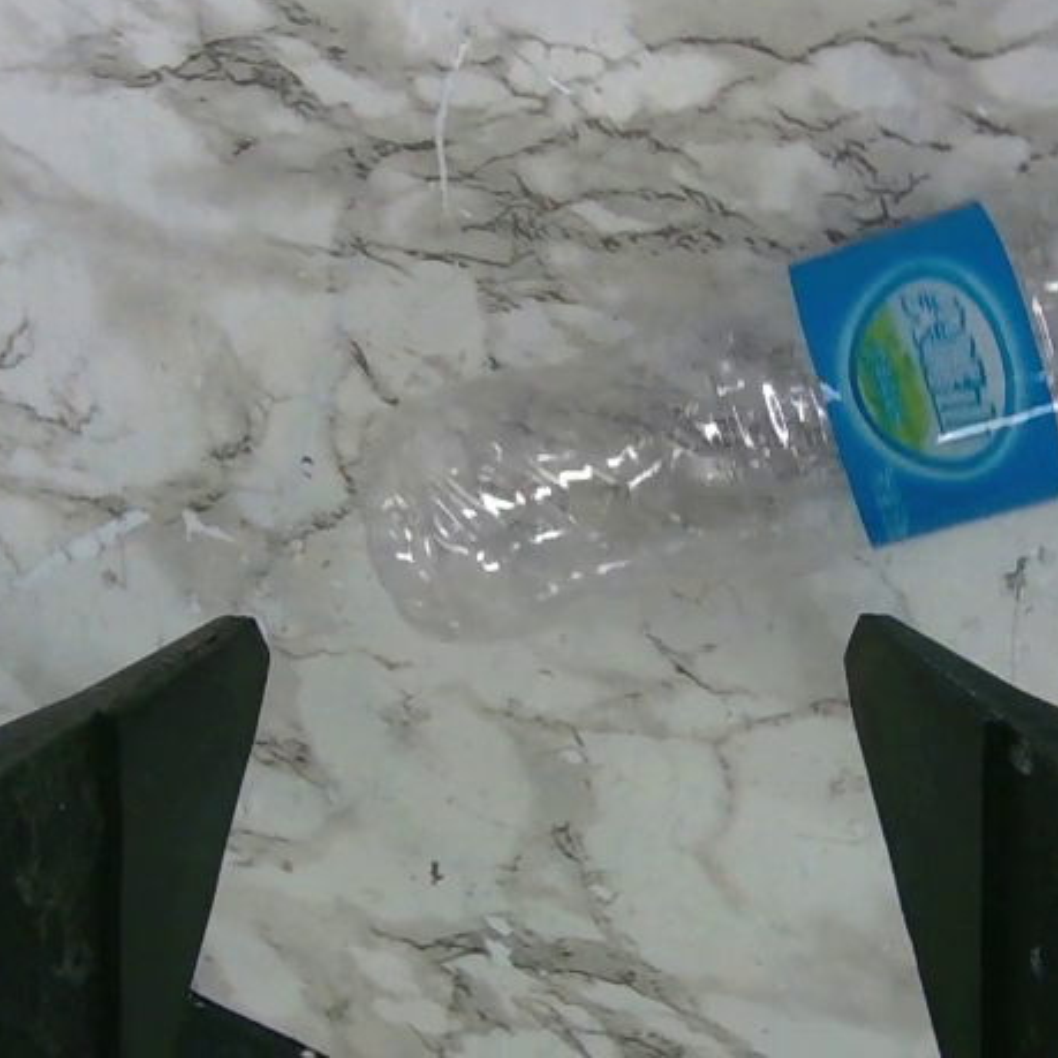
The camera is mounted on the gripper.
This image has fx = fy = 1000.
<question>Grasp planning: width of the blue label? I need it in centimetres. Round it.</question>
<answer>4 cm</answer>
<question>Roughly how long would you say the blue label is? I need it in centimetres. Round it.</question>
<answer>6 cm</answer>
